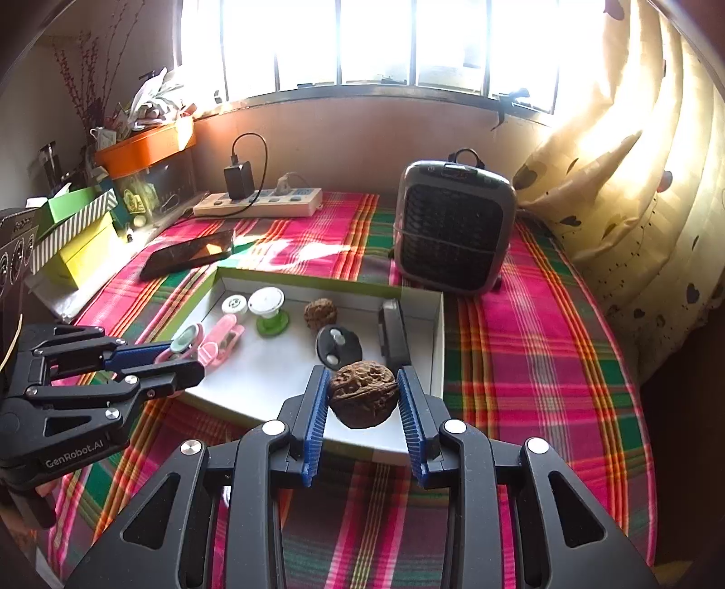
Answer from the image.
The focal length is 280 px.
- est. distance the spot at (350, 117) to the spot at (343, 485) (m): 0.56
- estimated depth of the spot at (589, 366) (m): 0.21
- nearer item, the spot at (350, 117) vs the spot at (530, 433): spot at (530, 433)
